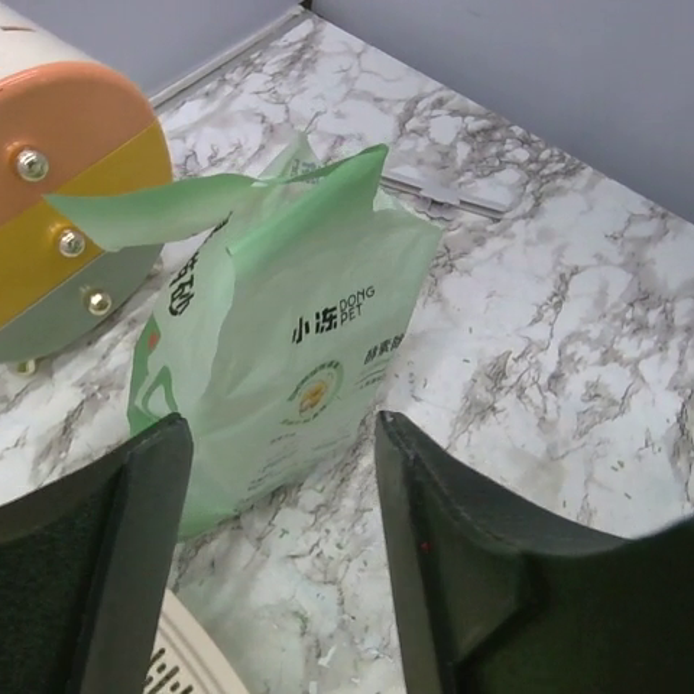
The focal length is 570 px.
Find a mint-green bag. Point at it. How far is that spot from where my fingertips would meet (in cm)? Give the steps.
Where the fingertips would meet: at (281, 425), depth ≈ 14.9 cm
Mint-green bag: at (269, 340), depth ≈ 26.9 cm
Ahead = object depth - fingertip depth = 26.9 - 14.9 = 12.0 cm
Right of the fingertips ≈ -1.1 cm
Down from the fingertips ≈ -2.5 cm
Distance = √(ahead² + right² + down²) = √(12.0² + (-1.1)² + (-2.5)²) = 12.3 cm
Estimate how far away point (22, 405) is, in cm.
50.2
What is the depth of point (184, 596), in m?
0.435
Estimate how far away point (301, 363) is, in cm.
29.5
